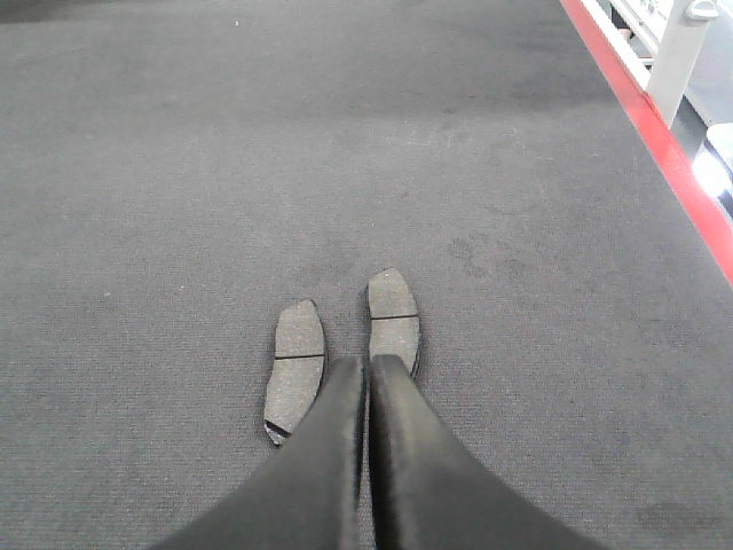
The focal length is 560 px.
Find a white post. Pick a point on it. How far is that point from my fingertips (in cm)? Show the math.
Where the fingertips would meet: at (364, 396), depth ≈ 12.0 cm
White post: at (676, 57), depth ≈ 58.2 cm
Forward = object depth - fingertip depth = 58.2 - 12.0 = 46.2 cm
Right of the fingertips ≈ 31.9 cm
Down from the fingertips ≈ -23.2 cm
Distance = √(forward² + right² + down²) = √(46.2² + 31.9² + (-23.2)²) = 60.7 cm
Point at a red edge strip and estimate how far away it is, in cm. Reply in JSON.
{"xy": [703, 211], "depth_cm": 47.2}
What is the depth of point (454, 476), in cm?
7.4
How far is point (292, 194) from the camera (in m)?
0.51
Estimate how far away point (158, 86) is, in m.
0.66
